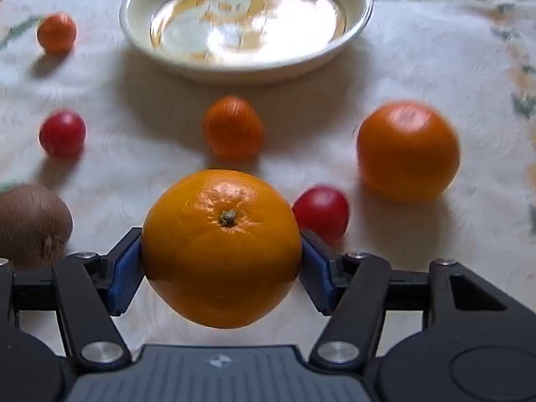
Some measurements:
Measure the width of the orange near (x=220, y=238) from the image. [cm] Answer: It's about 5.0 cm across.
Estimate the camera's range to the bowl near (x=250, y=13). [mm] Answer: Maybe 326 mm.
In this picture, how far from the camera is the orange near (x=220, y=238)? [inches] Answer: About 4.3 in from the camera.
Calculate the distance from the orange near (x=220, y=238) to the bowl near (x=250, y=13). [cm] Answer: Roughly 25.6 cm.
